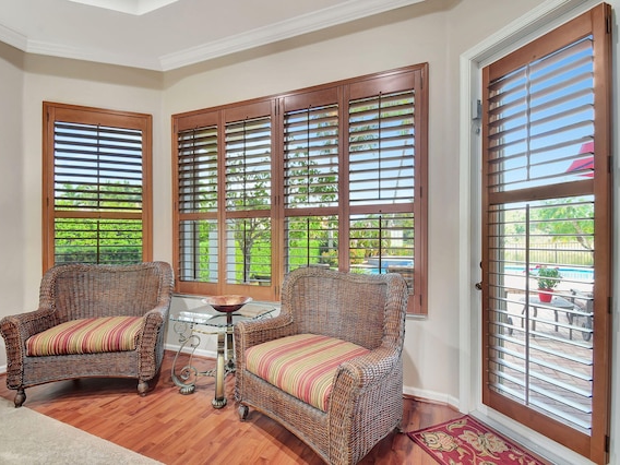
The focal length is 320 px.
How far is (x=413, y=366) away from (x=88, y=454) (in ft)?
6.90

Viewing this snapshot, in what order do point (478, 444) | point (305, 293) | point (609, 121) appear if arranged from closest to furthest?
point (609, 121), point (478, 444), point (305, 293)

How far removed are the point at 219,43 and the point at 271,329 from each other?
263 centimetres

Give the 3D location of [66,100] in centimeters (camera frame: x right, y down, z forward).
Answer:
(-239, -129, 304)

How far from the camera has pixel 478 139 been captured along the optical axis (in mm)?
2134

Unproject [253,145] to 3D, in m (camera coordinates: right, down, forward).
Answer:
(-0.53, -0.81, 2.95)

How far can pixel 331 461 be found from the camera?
4.91 feet

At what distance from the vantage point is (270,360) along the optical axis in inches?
72.5

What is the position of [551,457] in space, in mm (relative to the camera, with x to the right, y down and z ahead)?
(1265, 1181, 1689)

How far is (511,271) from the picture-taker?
1.90 metres

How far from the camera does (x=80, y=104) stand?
10.1 feet

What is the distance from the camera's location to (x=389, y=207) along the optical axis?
7.99ft

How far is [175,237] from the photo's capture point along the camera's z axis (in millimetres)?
3315

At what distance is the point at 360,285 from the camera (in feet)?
7.10

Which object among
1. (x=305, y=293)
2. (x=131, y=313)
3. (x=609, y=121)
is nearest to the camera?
(x=609, y=121)

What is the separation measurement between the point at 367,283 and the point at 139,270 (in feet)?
7.05

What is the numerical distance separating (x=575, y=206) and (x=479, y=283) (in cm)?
71

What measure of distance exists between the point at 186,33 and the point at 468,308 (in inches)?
127

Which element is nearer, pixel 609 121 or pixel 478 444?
pixel 609 121

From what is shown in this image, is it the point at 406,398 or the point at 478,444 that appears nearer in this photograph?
the point at 478,444

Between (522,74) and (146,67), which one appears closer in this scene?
(522,74)

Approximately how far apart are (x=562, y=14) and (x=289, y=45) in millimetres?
1934

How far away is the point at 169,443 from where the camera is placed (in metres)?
1.80
